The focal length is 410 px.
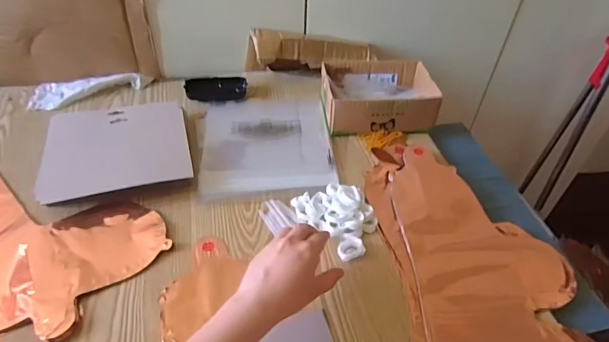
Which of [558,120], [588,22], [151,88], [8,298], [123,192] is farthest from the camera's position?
[558,120]

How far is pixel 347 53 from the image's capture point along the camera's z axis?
0.81 meters

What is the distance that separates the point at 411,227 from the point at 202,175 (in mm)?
308

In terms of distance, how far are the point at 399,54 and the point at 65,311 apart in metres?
0.79

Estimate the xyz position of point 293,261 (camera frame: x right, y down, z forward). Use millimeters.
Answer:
(-10, 88, 400)

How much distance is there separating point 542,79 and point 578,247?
19.26 inches

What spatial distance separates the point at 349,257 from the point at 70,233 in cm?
35.9

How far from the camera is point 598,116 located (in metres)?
1.22

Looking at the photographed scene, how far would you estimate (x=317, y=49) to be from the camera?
796 mm

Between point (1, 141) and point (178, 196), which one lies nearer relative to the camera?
point (178, 196)

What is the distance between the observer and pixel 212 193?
59.1cm

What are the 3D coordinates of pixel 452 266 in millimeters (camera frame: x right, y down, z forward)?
(181, 116, 504)

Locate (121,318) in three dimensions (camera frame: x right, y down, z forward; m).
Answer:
(-0.202, 0.163, 0.454)

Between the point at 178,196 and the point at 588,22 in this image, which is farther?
the point at 588,22

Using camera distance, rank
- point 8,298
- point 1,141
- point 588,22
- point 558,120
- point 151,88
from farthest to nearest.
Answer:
1. point 558,120
2. point 588,22
3. point 151,88
4. point 1,141
5. point 8,298

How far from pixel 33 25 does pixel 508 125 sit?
1.15 m

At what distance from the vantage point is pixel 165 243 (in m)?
0.52

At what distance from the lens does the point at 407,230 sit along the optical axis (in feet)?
1.80

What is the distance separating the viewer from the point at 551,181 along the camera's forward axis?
3.864 ft

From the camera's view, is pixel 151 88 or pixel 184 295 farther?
pixel 151 88

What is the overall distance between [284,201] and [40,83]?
1.783 feet

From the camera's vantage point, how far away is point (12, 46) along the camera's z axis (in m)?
0.71

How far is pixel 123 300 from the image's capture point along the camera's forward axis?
1.539 feet
